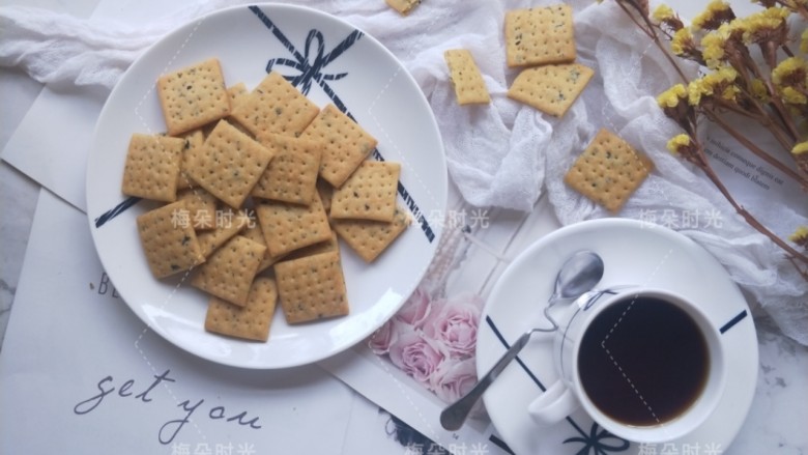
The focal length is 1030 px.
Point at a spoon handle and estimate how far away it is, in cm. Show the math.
Location: (477, 392)
Opposite edges: (443, 427), (531, 331)
Apparent size = sqrt((531 - 443)^2 + (427 - 331)^2) = 130 px
Real size: about 7.1 cm
Distance = focal length * real size / apparent size = 1030 * 7.1 / 130 = 56.3 cm
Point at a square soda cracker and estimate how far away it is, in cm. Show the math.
Location: (228, 164)
Opposite edges: (197, 182), (260, 144)
Apparent size = sqrt((260 - 197)^2 + (182 - 144)^2) = 74 px
Real size: about 4.1 cm
Distance = focal length * real size / apparent size = 1030 * 4.1 / 74 = 57.1 cm
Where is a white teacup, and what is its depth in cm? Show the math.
Location: (636, 366)
Opposite edges: (557, 370), (723, 360)
Apparent size = sqrt((723 - 557)^2 + (370 - 360)^2) = 166 px
Real size: about 8.5 cm
Distance = focal length * real size / apparent size = 1030 * 8.5 / 166 = 52.7 cm
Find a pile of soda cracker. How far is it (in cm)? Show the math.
Location: (259, 199)
Opposite edges: (157, 93), (348, 305)
Apparent size = sqrt((348 - 157)^2 + (305 - 93)^2) = 285 px
Real size: about 15.8 cm
Distance = focal length * real size / apparent size = 1030 * 15.8 / 285 = 57.1 cm
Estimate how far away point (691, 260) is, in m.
0.56
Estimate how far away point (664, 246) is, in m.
0.56
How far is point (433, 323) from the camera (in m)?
0.59
